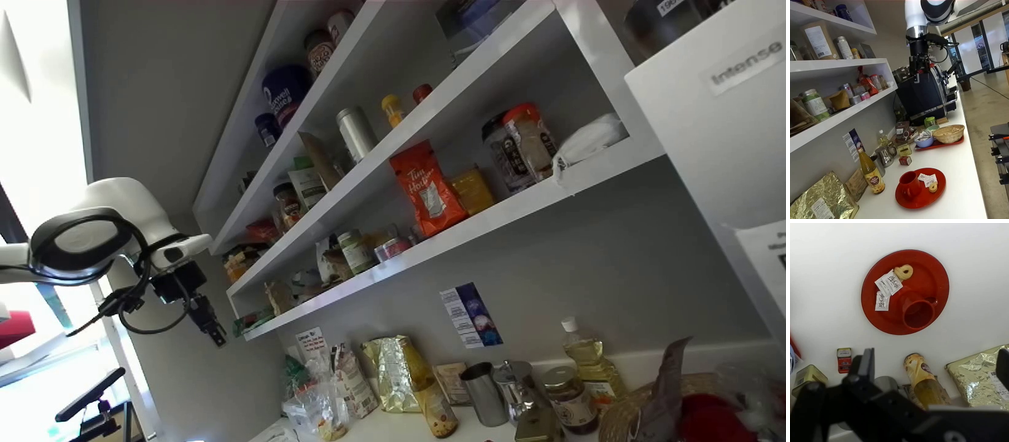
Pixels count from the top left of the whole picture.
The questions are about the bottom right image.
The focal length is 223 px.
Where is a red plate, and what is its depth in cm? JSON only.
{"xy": [877, 320], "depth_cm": 68.6}
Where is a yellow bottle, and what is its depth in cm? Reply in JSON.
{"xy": [920, 372], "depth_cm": 72.0}
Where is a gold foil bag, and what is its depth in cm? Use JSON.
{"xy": [971, 372], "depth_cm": 80.0}
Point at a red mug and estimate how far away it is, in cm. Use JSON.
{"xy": [918, 313], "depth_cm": 65.8}
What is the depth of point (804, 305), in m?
0.63
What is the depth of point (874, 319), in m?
0.68
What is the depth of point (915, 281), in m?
0.65
